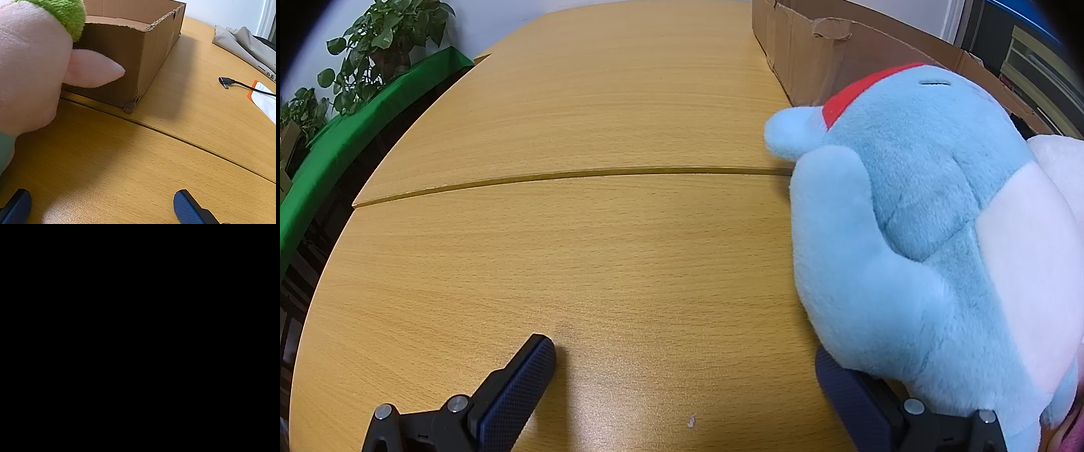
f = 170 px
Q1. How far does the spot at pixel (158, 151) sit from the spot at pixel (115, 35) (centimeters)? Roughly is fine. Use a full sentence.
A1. The spot at pixel (115, 35) and the spot at pixel (158, 151) sit about 10 centimetres from each other.

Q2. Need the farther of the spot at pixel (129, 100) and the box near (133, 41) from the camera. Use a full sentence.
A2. Of the pair the spot at pixel (129, 100) and the box near (133, 41), the one farther out is the spot at pixel (129, 100).

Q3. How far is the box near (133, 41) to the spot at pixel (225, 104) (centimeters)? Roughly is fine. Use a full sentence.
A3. The box near (133, 41) and the spot at pixel (225, 104) sit about 16 centimetres from each other.

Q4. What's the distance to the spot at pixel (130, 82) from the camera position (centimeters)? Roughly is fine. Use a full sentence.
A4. Measured from the camera, the spot at pixel (130, 82) is 14 centimetres away.

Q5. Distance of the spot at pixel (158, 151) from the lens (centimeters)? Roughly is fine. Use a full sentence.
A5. From the lens, the spot at pixel (158, 151) is about 14 centimetres away.

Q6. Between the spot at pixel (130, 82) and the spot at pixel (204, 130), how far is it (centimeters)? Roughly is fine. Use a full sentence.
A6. As the crow flies, the spot at pixel (204, 130) to the spot at pixel (130, 82) is 9 centimetres.

